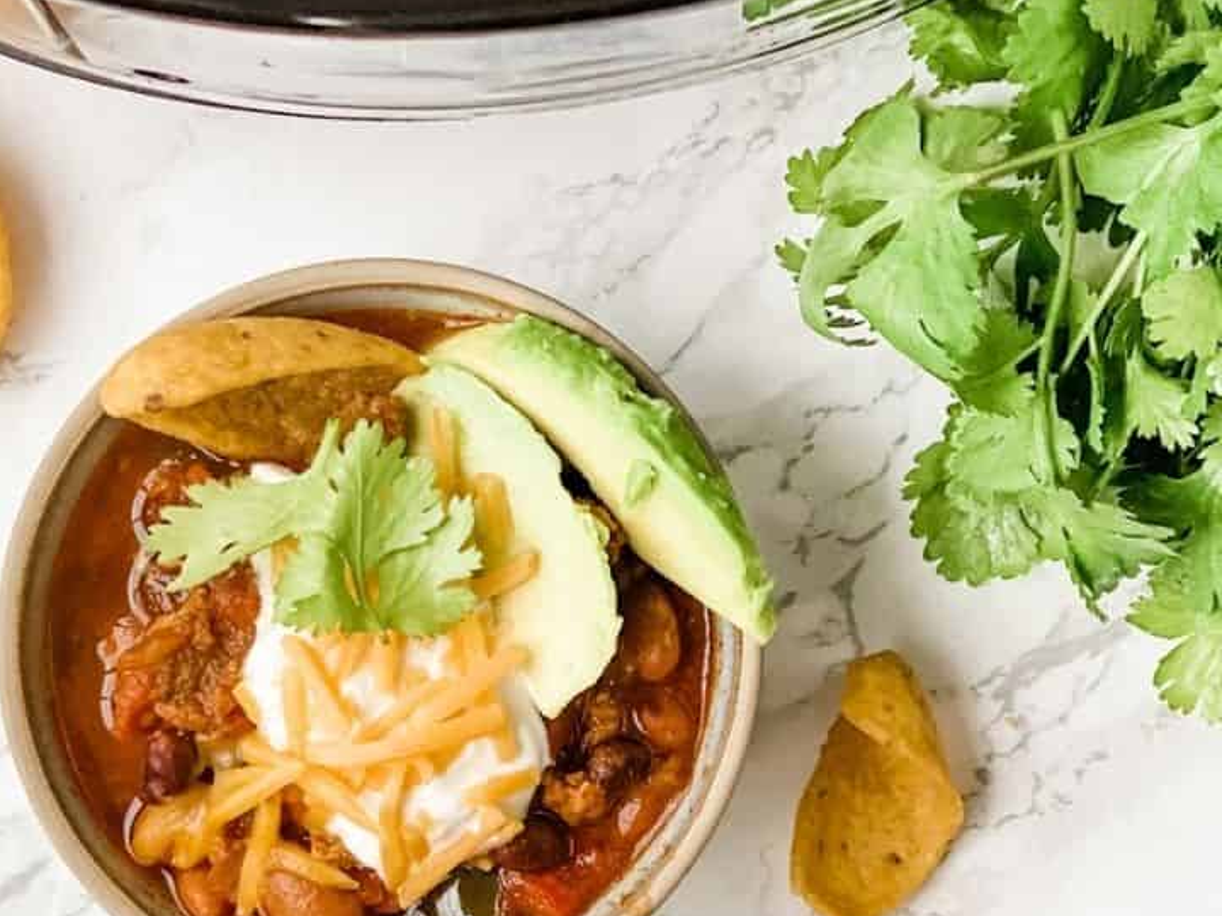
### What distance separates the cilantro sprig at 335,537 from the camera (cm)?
approximately 65.5 cm

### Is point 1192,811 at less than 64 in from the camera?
yep

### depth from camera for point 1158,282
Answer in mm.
approximately 631 mm

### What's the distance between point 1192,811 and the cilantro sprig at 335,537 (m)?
approximately 0.148 m

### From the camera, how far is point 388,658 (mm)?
approximately 665 mm

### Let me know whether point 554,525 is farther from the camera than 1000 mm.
nope

